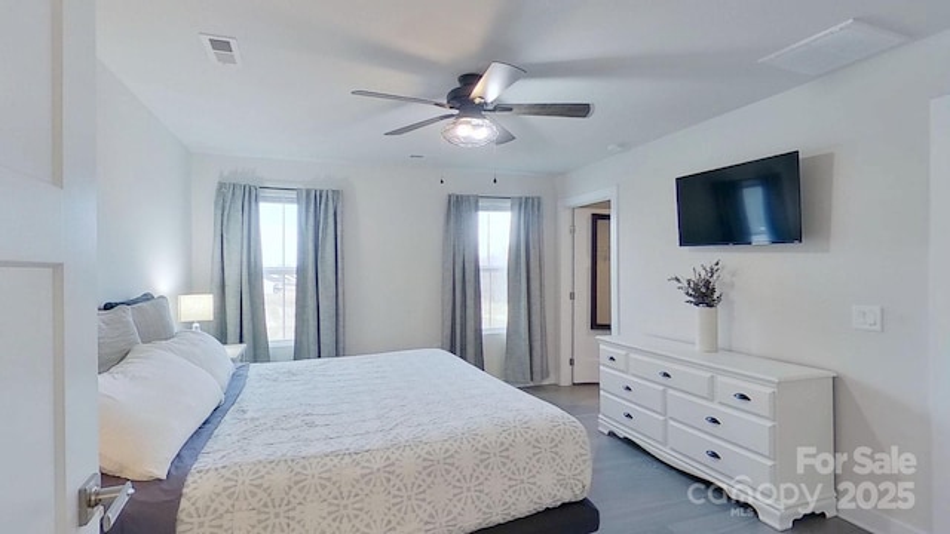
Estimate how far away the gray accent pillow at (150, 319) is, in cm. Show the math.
Edges: (148, 300), (159, 340)
Actual span ≈ 23.5 cm
Span in pixels = sqrt((159 - 148)^2 + (340 - 300)^2) = 41 px
Focal length ≈ 480 px
Distance = focal length * actual span / span in pixels = 480 * 23.5 / 41 = 275.1 cm
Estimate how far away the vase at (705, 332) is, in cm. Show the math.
Edges: (707, 306), (707, 352)
Actual span ≈ 30.8 cm
Span in pixels = 352 - 306 = 46 px
Distance = focal length * actual span / span in pixels = 480 * 30.8 / 46 = 321.4 cm
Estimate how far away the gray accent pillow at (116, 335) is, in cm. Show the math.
Edges: (107, 310), (108, 370)
Actual span ≈ 27.1 cm
Span in pixels = sqrt((108 - 107)^2 + (370 - 310)^2) = 60 px
Distance = focal length * actual span / span in pixels = 480 * 27.1 / 60 = 216.8 cm
